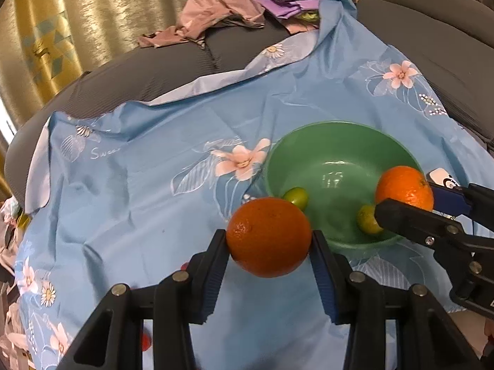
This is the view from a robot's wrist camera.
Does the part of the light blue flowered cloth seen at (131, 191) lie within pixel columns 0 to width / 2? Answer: yes
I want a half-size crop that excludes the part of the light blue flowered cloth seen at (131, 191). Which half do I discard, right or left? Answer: left
